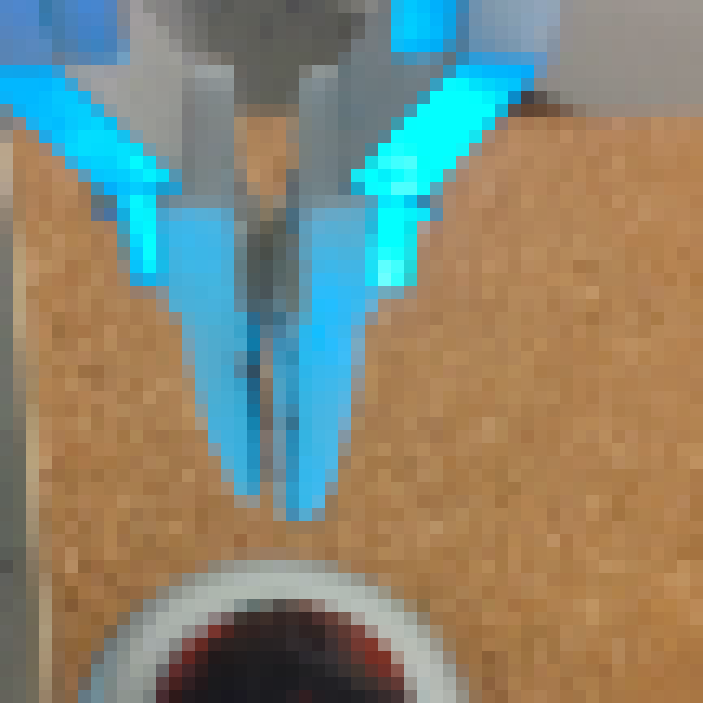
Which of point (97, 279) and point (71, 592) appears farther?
point (97, 279)

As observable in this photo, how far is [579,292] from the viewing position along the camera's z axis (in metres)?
0.363

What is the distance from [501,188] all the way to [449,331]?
0.061 metres

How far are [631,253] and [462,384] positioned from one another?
0.240ft

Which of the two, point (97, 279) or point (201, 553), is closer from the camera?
point (201, 553)

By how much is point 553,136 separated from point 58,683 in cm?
22.5

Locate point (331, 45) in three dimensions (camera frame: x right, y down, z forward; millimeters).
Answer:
(-14, -216, 982)

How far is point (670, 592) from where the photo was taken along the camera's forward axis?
0.989ft

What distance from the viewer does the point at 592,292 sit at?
14.32 inches

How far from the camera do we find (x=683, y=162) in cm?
40.8

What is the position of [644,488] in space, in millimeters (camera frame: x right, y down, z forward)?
(68, 32, 321)

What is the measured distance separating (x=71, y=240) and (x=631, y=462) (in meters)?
0.149

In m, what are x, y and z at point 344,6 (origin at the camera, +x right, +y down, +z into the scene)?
(-0.005, -0.237, 0.956)

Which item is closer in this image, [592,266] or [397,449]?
[397,449]

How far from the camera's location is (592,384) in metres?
0.341

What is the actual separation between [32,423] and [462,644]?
0.108m

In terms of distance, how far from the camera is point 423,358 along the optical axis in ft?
1.111

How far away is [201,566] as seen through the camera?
0.943 feet

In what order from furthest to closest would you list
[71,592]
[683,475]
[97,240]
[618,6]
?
[618,6], [97,240], [683,475], [71,592]

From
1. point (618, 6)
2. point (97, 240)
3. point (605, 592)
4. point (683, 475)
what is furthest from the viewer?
point (618, 6)

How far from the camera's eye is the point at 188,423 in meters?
0.314

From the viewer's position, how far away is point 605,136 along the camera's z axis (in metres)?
0.411

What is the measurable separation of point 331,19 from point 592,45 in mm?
211
